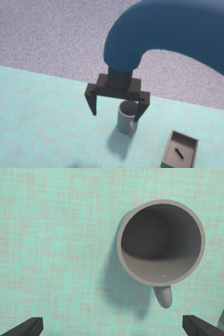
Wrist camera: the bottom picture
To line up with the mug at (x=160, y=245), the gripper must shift right.
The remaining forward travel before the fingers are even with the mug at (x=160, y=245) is 101 millimeters.
